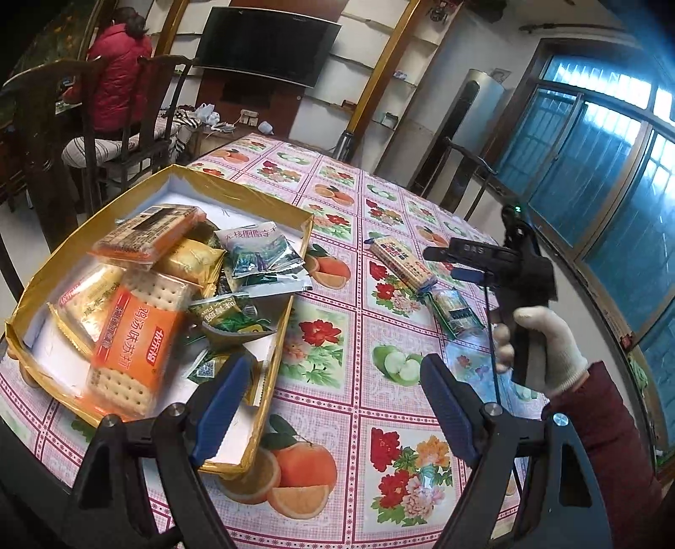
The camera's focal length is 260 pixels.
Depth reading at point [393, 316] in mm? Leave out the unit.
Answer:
313
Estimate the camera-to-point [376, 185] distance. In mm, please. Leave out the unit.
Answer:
641
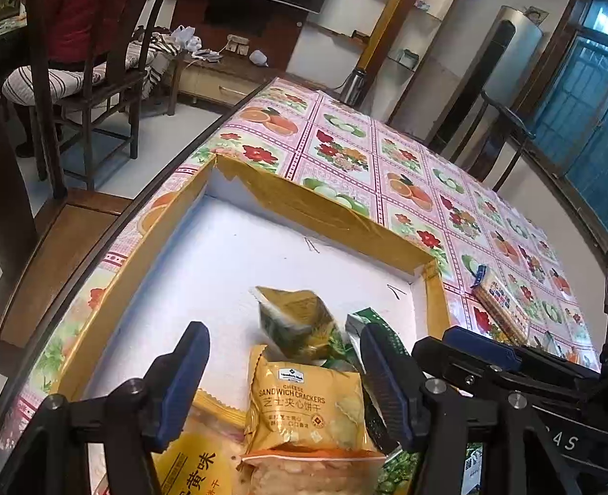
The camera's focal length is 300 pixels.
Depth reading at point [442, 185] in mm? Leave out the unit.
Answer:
514
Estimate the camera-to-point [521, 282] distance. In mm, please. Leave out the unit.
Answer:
417
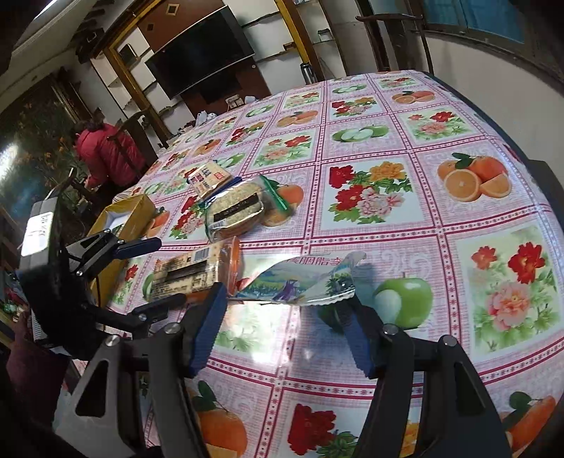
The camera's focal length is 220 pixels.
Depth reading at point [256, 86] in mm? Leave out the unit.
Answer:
1995
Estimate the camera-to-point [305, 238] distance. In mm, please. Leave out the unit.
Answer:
197
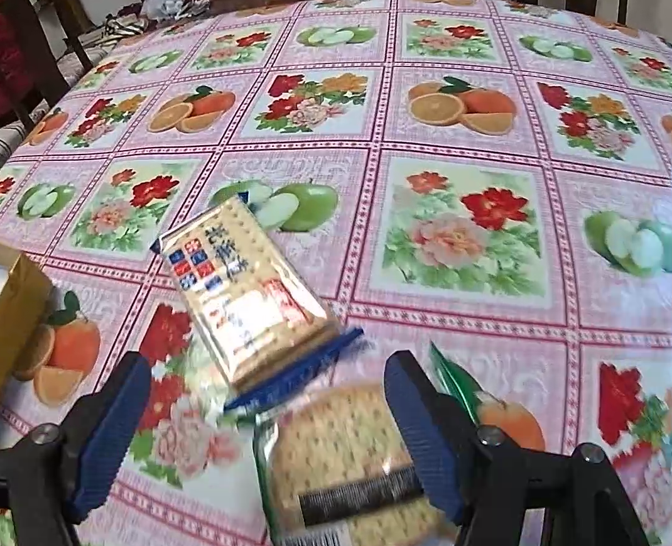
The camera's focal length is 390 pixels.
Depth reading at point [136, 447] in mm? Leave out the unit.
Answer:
153
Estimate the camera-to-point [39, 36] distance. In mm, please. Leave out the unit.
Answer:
763
